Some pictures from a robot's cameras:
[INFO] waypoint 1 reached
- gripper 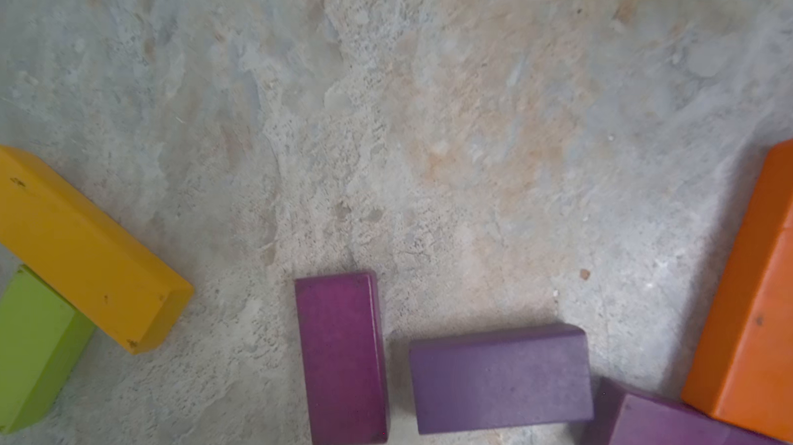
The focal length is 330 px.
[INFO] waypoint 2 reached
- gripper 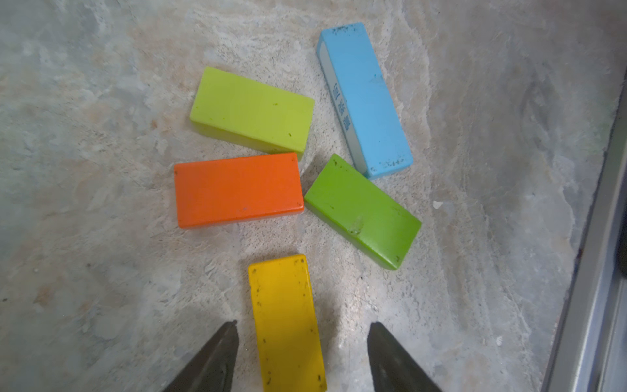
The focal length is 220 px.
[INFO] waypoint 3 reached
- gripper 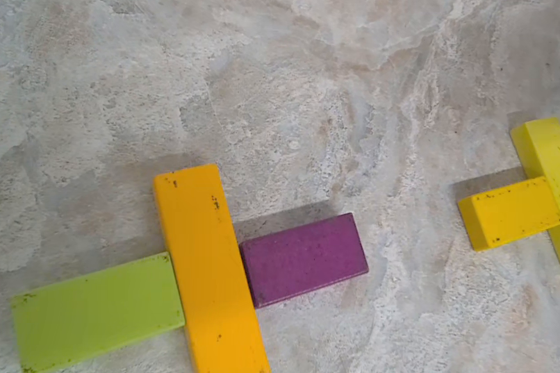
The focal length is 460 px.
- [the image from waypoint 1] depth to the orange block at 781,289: 10.3 centimetres
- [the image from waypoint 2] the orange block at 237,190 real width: 2.8 centimetres
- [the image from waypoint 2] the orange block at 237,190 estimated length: 5.6 centimetres
